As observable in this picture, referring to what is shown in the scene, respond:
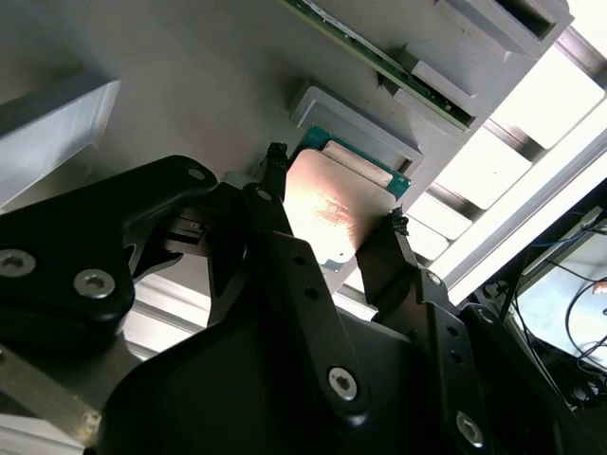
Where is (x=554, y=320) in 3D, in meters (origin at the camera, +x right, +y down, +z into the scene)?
(0.860, 0.324, 1.268)

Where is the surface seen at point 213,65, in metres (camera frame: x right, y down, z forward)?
(-0.035, -0.064, 0.151)

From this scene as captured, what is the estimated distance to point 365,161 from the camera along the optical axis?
0.143 meters

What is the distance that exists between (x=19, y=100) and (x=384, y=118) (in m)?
0.131

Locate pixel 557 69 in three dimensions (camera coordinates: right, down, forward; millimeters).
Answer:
(108, -66, 157)

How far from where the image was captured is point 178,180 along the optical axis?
101 mm

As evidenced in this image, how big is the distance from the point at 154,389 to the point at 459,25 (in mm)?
154

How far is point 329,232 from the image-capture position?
150mm

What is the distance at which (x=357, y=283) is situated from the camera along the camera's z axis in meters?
0.222

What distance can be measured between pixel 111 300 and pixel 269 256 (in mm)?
33

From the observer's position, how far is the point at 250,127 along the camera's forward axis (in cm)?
16.4

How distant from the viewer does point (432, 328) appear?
8.9cm

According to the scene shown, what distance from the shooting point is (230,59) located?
149 millimetres

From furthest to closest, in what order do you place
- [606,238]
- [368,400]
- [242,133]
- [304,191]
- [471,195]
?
[606,238] → [471,195] → [242,133] → [304,191] → [368,400]

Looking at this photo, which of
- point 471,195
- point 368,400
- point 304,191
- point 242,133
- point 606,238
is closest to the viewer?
point 368,400

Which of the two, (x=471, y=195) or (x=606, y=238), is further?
(x=606, y=238)

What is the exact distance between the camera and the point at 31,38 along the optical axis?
146 millimetres

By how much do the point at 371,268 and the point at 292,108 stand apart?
7.3 cm

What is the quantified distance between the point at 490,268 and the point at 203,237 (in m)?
0.175

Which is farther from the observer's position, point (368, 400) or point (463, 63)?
point (463, 63)

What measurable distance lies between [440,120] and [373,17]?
0.048 m

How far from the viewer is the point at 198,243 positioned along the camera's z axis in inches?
4.43
